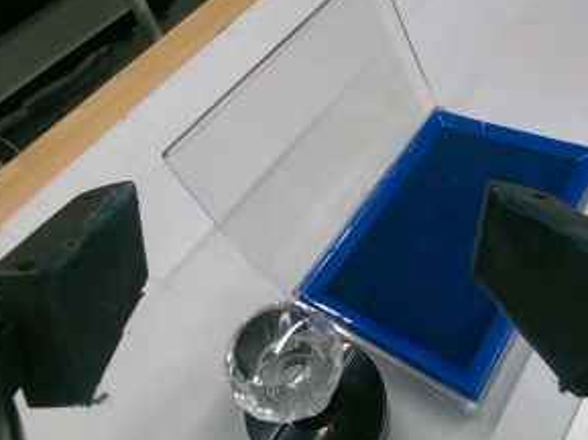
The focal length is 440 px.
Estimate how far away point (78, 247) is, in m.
0.074
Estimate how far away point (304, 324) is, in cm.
12.4
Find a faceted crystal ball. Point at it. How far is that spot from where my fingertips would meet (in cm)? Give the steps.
Where the fingertips would meet: at (306, 217), depth ≈ 10.8 cm
Faceted crystal ball: at (285, 349), depth ≈ 12.3 cm
Forward = object depth - fingertip depth = 12.3 - 10.8 = 1.5 cm
Right of the fingertips ≈ -0.5 cm
Down from the fingertips ≈ 3.6 cm
Total distance = √(forward² + right² + down²) = √(1.5² + (-0.5)² + 3.6²) = 3.9 cm
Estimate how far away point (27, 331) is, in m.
0.069
